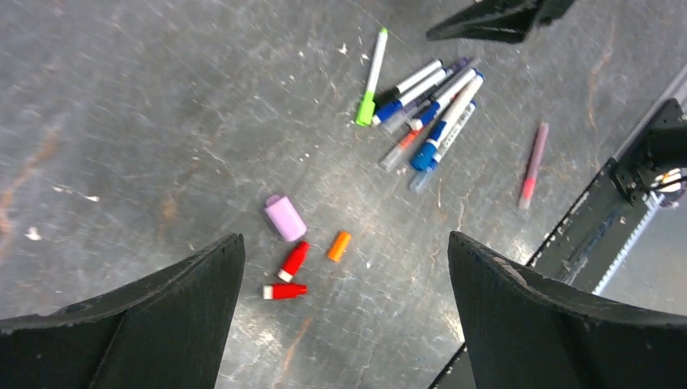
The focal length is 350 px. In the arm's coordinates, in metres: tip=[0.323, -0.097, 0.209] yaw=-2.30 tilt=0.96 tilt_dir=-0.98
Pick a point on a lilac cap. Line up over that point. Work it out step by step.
Lilac cap: pixel (279, 210)
Going straight down, the gripper lands at: (281, 222)
Gap right in the picture ≈ -0.002 m
Gap up in the picture ≈ 0.011 m
Picture right, in the arm's axes = (cos(yaw), sin(yaw)) = (cos(-2.30), sin(-2.30)) = (-0.666, -0.746)
Picture up, in the arm's axes = (-sin(yaw), cos(yaw)) = (0.746, -0.666)
Move = gap right * picture right + gap up * picture up = -0.002 * (-0.666, -0.746) + 0.011 * (0.746, -0.666) = (0.010, -0.006) m
Target = tip + move = (0.323, -0.097) + (0.010, -0.006) = (0.333, -0.103) m
Distance to move = sqrt(0.010^2 + (-0.006)^2) = 0.012 m
Lined up before moving (within 0.02 m)? 0.012 < 0.02, so yes
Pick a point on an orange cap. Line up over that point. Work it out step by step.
Orange cap: pixel (342, 241)
Going straight down, the gripper lands at: (281, 222)
Gap right in the picture ≈ 0.063 m
Gap up in the picture ≈ -0.021 m
Picture right, in the arm's axes = (cos(yaw), sin(yaw)) = (cos(-2.30), sin(-2.30)) = (-0.666, -0.746)
Picture up, in the arm's axes = (-sin(yaw), cos(yaw)) = (0.746, -0.666)
Move = gap right * picture right + gap up * picture up = 0.063 * (-0.666, -0.746) + (-0.021) * (0.746, -0.666) = (-0.058, -0.033) m
Target = tip + move = (0.323, -0.097) + (-0.058, -0.033) = (0.265, -0.130) m
Distance to move = sqrt((-0.058)^2 + (-0.033)^2) = 0.067 m
Lined up before moving (within 0.02 m)? 0.067 >= 0.02, so no
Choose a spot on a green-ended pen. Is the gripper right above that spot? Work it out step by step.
Green-ended pen: pixel (365, 109)
Going straight down, the gripper lands at: (281, 222)
Gap right in the picture ≈ 0.087 m
Gap up in the picture ≈ 0.113 m
Picture right, in the arm's axes = (cos(yaw), sin(yaw)) = (cos(-2.30), sin(-2.30)) = (-0.666, -0.746)
Picture up, in the arm's axes = (-sin(yaw), cos(yaw)) = (0.746, -0.666)
Move = gap right * picture right + gap up * picture up = 0.087 * (-0.666, -0.746) + 0.113 * (0.746, -0.666) = (0.026, -0.140) m
Target = tip + move = (0.323, -0.097) + (0.026, -0.140) = (0.349, -0.237) m
Distance to move = sqrt(0.026^2 + (-0.140)^2) = 0.142 m
Lined up (within 0.02 m)? 0.142 >= 0.02, so no
